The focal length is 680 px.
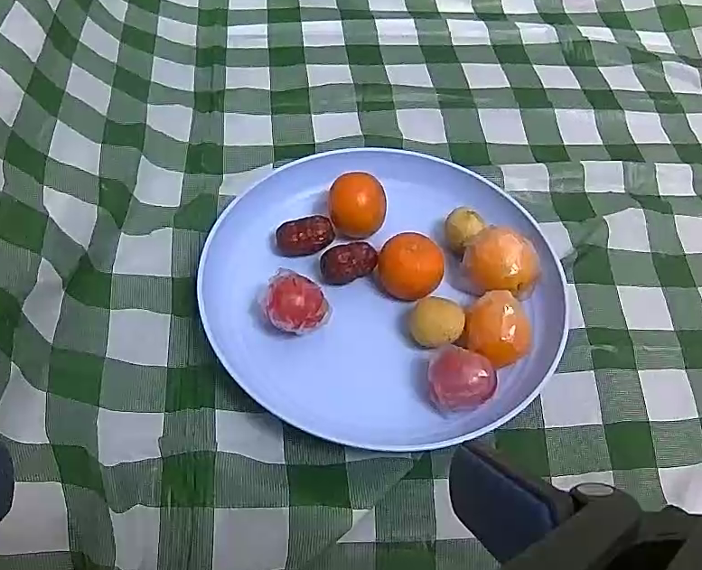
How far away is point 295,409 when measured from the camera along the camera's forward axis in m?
0.316

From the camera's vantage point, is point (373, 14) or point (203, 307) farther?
point (373, 14)

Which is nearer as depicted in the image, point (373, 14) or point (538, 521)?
point (538, 521)

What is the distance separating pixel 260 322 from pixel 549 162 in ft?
0.767

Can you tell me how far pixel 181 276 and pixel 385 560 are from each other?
187 mm

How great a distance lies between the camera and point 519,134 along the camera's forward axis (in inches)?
18.18

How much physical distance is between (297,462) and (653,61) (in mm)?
451

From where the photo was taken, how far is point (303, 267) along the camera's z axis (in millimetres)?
377

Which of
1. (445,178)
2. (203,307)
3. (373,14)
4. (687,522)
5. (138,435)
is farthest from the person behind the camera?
(373,14)

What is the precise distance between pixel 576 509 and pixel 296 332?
0.802 feet

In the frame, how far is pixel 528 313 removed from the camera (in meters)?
0.357

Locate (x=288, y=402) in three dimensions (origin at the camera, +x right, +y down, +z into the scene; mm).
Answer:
(-29, 56, 317)

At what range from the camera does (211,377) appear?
1.073ft

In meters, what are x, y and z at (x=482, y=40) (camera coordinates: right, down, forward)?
(0.114, -0.201, 0.527)

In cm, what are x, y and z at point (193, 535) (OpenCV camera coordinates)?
(-6.5, 10.9, 27.2)

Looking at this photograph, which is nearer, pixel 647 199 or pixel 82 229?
pixel 82 229

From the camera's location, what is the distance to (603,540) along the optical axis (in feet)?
0.272

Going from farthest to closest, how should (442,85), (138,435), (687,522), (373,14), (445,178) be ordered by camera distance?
(373,14)
(442,85)
(445,178)
(138,435)
(687,522)

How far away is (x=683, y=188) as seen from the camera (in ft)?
1.432

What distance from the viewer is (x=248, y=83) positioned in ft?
1.561

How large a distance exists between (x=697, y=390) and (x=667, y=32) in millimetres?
367

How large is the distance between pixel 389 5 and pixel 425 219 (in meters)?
0.257

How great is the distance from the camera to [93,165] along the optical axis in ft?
1.208
